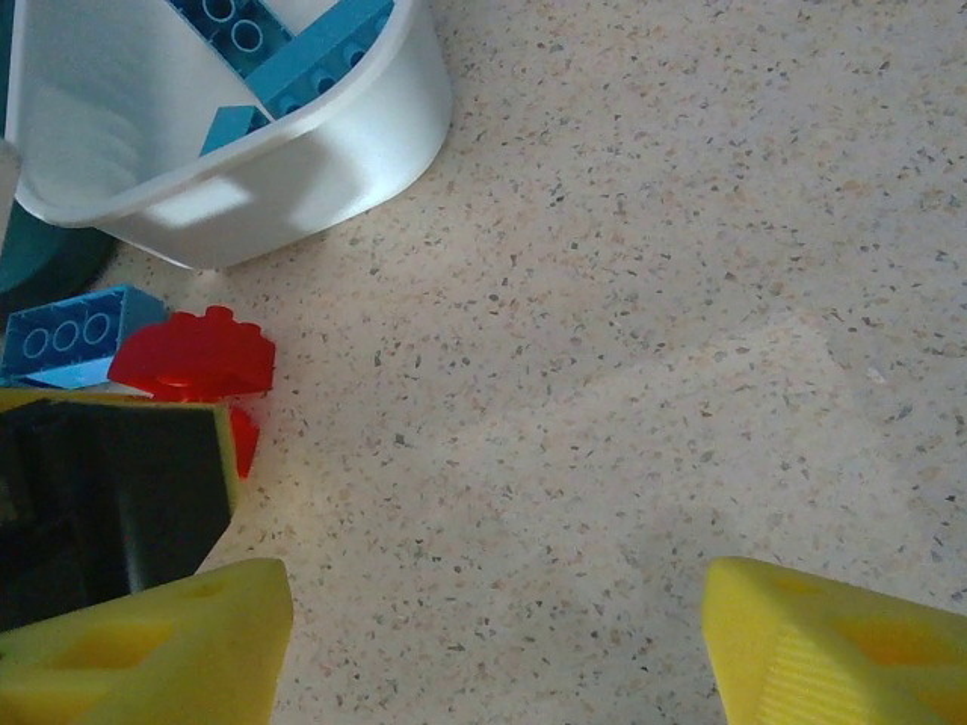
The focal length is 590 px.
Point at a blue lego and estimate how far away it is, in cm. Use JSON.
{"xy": [62, 343], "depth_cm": 23.9}
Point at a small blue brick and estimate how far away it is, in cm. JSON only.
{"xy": [236, 121], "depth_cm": 22.7}
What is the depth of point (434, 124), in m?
0.214
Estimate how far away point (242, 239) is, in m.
0.223
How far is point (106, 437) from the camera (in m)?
0.133
